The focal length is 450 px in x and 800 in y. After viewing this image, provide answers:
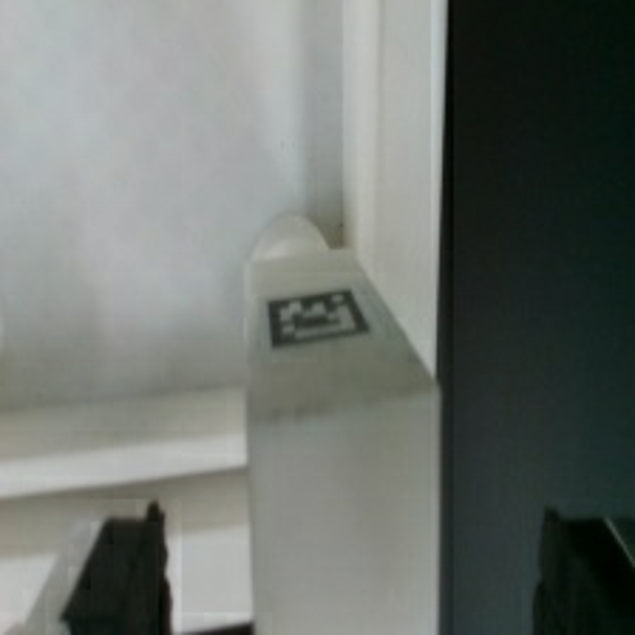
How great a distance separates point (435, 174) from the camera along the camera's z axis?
0.143 metres

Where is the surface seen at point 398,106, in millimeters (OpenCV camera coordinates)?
(24, -36, 139)

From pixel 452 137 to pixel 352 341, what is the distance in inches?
3.93

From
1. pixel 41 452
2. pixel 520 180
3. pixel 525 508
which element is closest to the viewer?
pixel 41 452

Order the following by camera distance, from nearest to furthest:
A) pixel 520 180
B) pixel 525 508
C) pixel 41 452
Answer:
1. pixel 41 452
2. pixel 520 180
3. pixel 525 508

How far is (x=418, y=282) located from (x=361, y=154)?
0.031 m

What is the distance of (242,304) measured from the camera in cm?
16.5

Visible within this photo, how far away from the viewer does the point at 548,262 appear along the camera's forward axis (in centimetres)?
18.3

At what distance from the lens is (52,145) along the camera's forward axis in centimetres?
14.9

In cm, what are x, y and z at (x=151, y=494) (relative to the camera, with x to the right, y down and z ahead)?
(-5.5, 3.3, 14.6)

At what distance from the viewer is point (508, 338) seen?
18.6 centimetres

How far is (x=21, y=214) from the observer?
15.0 centimetres

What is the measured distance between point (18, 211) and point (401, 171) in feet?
0.416

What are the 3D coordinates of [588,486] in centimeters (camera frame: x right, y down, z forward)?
(12.0, 4.4, 20.2)

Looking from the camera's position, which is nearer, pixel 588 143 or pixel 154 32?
pixel 154 32

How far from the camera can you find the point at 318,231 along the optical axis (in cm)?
16.5

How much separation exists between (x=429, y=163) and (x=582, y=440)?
0.374ft

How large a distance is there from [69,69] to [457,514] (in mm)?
176

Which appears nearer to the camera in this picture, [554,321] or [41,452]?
[41,452]

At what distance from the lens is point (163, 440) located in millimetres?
145

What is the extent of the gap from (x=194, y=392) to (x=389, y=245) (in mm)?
78

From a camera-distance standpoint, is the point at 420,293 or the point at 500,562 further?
the point at 500,562

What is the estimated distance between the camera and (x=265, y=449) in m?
0.070
